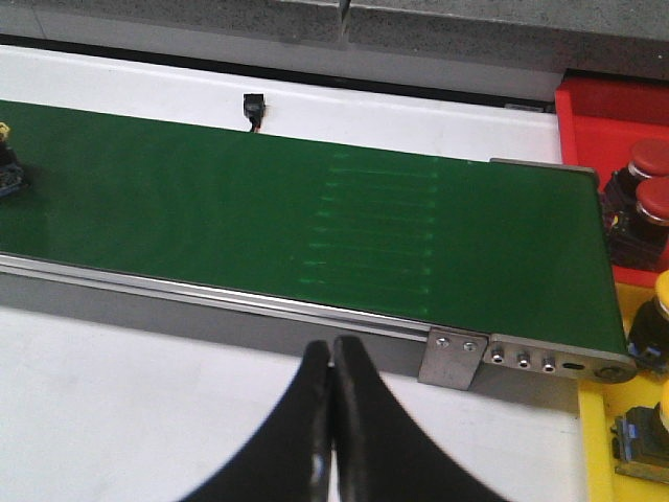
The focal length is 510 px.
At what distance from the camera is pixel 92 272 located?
1.067 ft

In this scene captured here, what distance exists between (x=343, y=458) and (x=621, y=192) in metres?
0.388

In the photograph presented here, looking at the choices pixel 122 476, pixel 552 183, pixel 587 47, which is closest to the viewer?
pixel 122 476

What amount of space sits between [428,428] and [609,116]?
0.375m

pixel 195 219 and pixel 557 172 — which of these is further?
pixel 557 172

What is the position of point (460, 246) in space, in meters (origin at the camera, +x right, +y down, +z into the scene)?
(0.084, 0.005, 0.335)

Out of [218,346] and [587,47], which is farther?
[587,47]

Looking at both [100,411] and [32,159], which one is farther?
[32,159]

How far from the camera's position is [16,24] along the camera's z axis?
60.7cm

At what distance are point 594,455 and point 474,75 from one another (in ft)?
1.221

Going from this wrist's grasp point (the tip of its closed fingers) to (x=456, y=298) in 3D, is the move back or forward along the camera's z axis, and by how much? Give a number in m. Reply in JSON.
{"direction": "forward", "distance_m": 0.193}

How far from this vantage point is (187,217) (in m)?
0.351

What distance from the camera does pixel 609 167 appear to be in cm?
47.7

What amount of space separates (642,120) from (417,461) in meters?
0.553

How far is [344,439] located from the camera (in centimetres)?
8.9

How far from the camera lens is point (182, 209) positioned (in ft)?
1.166

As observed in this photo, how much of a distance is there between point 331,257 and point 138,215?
0.447 feet

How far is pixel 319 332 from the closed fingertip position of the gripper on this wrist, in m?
0.209

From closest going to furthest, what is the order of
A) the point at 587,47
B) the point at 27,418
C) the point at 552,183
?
the point at 27,418 → the point at 552,183 → the point at 587,47

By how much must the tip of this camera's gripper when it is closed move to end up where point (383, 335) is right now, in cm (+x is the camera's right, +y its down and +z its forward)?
(2.9, 2.7, 19.8)

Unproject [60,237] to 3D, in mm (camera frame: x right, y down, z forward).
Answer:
(-177, -1, 339)

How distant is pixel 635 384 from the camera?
344mm

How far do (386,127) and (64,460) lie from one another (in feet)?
1.275

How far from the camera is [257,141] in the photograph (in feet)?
1.314

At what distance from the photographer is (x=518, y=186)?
369 mm

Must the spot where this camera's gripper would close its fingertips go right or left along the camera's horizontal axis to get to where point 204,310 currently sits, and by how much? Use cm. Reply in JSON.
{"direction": "left", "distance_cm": 8.4}

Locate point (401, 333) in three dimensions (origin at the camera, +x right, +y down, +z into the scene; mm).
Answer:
(42, 56, 308)
